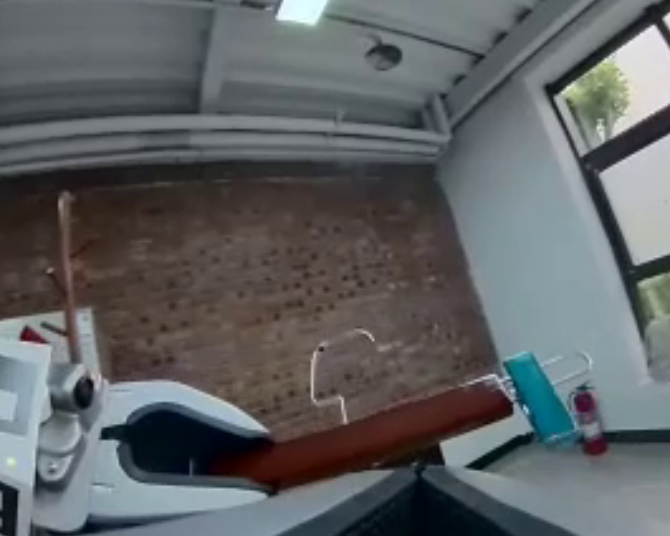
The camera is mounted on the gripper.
The distance between the lens and the spot at pixel (653, 383) is 1.7 m.
The estimated depth of the spot at pixel (426, 59) from the camera is 2.4 m.
Of the spot at pixel (413, 302) and the spot at pixel (658, 486), the one farther from the camera is the spot at pixel (413, 302).
Of the spot at pixel (549, 107) and the spot at pixel (115, 426), the more remote from the camera is the spot at pixel (549, 107).
The distance from the camera to the spot at pixel (395, 69) comes out to 2.5 m.
